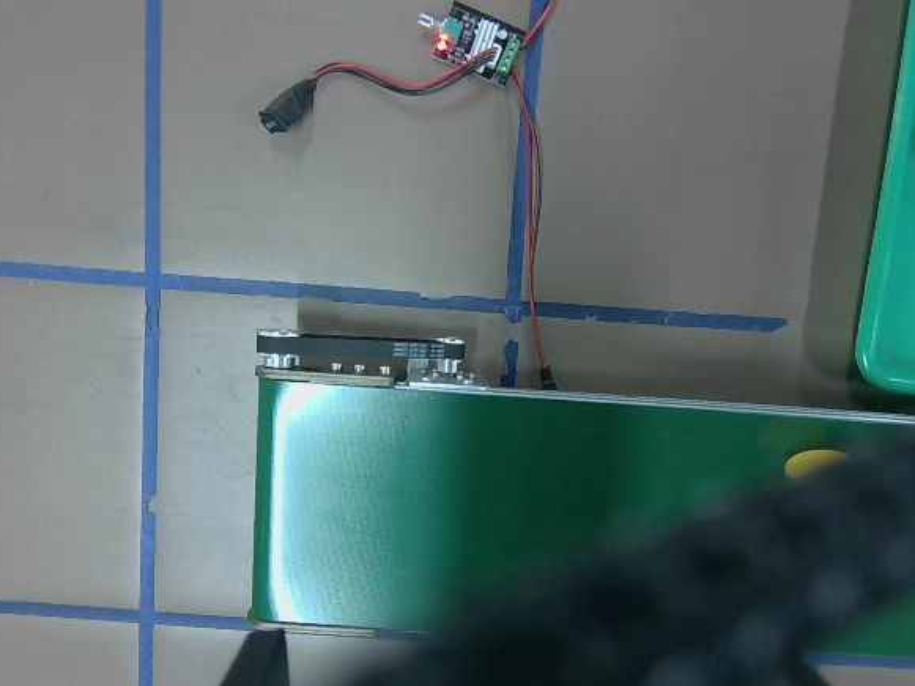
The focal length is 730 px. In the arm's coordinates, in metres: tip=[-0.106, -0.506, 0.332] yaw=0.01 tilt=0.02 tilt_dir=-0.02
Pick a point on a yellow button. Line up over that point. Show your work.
Yellow button: pixel (814, 460)
Where the gripper would land: (461, 426)
Error right in the image ≈ 0.210 m
Error up in the image ≈ -0.026 m
Image right, in the arm's axes = (cos(yaw), sin(yaw)) = (cos(0.01), sin(0.01)) = (1.000, 0.010)
Image up, in the arm's axes = (-sin(yaw), cos(yaw)) = (-0.010, 1.000)
Move = error right × image right + error up × image up = 0.210 × (1.000, 0.010) + (-0.026) × (-0.010, 1.000) = (0.210, -0.024) m
New position = tip + move = (-0.106, -0.506) + (0.210, -0.024) = (0.104, -0.530) m
Length of the move = √(0.210² + (-0.024)²) = 0.211 m
Lined up before the move (within 0.02 m)? 0.211 ≥ 0.02, so no
